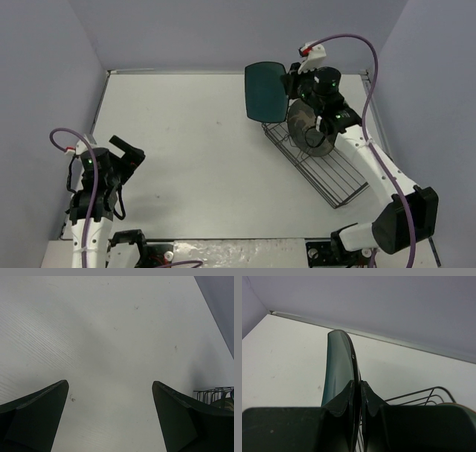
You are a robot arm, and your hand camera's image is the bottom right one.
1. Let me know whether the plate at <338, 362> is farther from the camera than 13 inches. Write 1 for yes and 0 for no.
0
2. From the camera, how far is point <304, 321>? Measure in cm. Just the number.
68.5
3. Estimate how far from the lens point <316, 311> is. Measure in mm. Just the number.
640
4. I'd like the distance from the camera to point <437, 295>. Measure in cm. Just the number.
38.8
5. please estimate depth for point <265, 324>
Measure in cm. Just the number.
70.7
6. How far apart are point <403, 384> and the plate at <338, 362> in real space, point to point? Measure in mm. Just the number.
313
